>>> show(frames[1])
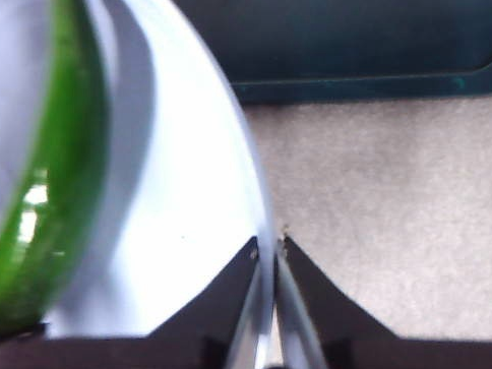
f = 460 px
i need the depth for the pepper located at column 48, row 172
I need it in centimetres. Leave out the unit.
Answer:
15.5
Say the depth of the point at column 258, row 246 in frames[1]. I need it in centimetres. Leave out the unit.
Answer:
12.1
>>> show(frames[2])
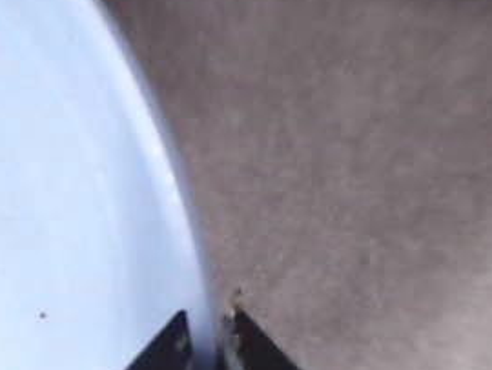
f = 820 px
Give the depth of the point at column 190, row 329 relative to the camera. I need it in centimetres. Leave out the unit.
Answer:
12.0
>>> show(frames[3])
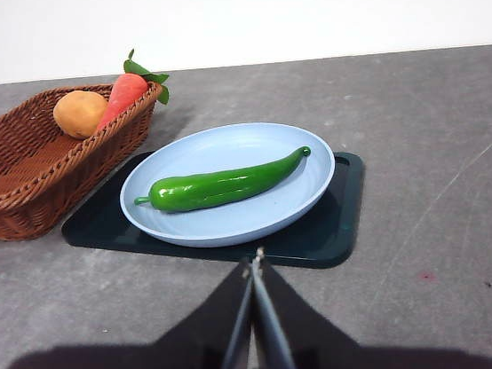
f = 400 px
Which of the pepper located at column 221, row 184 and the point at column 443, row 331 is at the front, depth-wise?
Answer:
point at column 443, row 331
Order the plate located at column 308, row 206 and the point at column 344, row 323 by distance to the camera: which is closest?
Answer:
point at column 344, row 323
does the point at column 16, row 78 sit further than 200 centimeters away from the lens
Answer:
Nope
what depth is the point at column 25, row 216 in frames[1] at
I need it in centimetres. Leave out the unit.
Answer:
16.0
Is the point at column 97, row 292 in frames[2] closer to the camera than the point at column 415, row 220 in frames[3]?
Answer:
Yep
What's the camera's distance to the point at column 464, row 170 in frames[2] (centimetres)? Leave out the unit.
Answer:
24.5
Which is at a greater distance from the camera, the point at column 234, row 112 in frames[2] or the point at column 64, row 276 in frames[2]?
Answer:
point at column 234, row 112 in frames[2]
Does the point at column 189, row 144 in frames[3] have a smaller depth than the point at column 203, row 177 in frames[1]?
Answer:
Nope
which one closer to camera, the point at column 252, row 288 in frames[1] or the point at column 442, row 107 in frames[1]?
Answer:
point at column 252, row 288 in frames[1]
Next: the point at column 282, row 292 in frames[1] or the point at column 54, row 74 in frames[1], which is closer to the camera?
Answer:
point at column 282, row 292 in frames[1]
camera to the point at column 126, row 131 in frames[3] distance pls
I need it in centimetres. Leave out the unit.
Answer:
46.9
